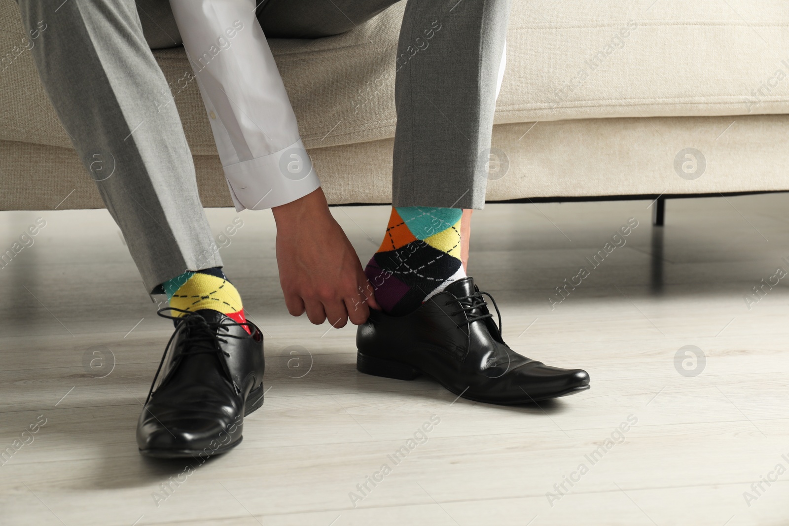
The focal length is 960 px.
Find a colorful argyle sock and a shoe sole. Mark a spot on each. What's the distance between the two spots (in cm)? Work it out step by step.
Colorful argyle sock: pixel (416, 257), depth ≈ 115.1 cm
Shoe sole: pixel (414, 372), depth ≈ 115.2 cm
Gap in the image plane ≈ 13.8 cm
Depth gap = 115.2 - 115.1 = 0.1 cm
Distance = √(gap in the image plane² + depth gap²) = √(13.8² + 0.1²) = 13.8 cm
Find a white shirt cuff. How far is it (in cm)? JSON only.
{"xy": [272, 178], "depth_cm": 116.0}
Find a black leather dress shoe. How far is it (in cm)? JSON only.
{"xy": [460, 352], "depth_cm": 109.5}
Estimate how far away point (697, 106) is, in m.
1.423
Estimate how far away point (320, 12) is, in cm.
128.0
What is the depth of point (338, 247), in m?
1.162
